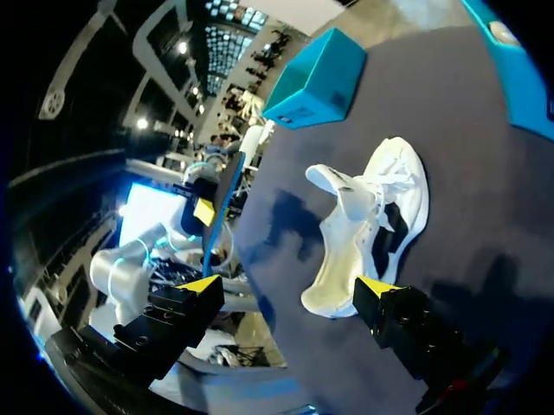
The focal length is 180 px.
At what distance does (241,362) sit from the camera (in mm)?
1827

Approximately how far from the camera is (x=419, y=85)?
0.230m

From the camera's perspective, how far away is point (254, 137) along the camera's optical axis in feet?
5.286

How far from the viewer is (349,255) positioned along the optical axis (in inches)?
10.28

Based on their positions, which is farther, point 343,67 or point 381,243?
point 343,67

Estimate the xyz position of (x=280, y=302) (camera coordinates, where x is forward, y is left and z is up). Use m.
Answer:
(0.469, 0.026, -0.252)

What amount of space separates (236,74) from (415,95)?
23.562ft

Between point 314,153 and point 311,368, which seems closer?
point 311,368

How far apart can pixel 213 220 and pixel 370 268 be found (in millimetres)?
196

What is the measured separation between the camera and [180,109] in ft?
17.047

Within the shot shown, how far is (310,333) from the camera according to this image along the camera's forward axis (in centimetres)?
33.7

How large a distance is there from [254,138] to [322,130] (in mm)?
1274

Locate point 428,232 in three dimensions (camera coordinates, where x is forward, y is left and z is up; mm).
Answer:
(204, -198, -28)

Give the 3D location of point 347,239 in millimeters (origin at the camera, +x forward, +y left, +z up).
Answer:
(255, -85, -40)

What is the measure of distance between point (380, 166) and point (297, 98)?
1.050ft

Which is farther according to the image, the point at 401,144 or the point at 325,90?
the point at 325,90

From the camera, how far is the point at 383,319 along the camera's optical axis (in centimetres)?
6.9

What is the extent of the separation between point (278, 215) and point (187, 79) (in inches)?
306.31

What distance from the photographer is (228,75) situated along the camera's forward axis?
5.119 metres

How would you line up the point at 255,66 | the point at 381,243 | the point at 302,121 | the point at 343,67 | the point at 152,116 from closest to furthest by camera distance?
the point at 381,243 → the point at 343,67 → the point at 302,121 → the point at 152,116 → the point at 255,66

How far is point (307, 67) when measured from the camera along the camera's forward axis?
574 millimetres

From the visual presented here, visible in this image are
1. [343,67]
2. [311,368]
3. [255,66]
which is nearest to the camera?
[311,368]

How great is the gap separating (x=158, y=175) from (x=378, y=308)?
6.398m
